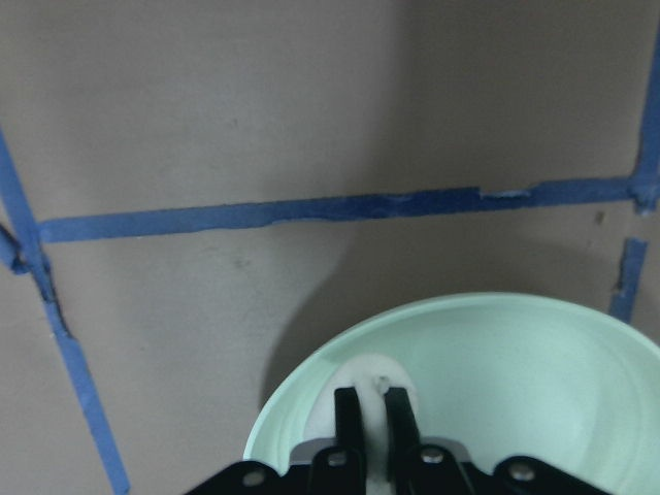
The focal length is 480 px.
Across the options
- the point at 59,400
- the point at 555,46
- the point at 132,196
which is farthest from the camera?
the point at 59,400

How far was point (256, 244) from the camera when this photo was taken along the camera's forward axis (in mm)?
189

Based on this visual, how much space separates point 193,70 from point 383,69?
0.210 ft

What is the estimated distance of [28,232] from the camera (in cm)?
18.6

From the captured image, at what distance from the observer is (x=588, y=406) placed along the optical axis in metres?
0.214

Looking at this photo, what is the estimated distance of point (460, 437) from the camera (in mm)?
224

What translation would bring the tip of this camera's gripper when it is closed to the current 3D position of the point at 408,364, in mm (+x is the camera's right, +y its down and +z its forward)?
(20, -8, 43)

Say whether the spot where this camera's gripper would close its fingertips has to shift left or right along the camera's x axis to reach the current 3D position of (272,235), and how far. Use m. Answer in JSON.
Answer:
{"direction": "left", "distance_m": 0.036}

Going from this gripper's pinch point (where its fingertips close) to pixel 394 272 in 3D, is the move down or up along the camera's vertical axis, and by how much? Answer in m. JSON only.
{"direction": "up", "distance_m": 0.048}

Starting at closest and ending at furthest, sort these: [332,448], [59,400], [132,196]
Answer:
[332,448] → [132,196] → [59,400]

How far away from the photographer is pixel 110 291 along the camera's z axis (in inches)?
7.77

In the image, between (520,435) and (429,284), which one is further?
(520,435)

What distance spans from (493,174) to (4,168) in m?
0.180

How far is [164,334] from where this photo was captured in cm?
20.6

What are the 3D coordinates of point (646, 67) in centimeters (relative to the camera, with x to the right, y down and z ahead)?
(10.7, -6.2, 16.2)

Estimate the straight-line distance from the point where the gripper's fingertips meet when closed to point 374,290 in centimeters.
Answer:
5.5

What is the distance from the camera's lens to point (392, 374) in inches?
6.24

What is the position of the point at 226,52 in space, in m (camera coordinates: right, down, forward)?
(-0.035, -0.066, 0.159)

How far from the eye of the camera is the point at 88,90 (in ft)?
0.538

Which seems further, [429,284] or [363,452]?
[429,284]

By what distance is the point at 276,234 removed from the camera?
0.613 ft

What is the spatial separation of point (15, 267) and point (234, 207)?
9.4 cm

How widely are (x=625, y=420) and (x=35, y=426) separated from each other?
0.273 metres

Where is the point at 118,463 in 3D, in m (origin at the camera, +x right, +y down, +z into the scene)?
(-0.107, 0.107, 0.238)

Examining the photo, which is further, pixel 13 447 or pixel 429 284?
pixel 13 447

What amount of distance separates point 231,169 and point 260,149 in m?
0.013
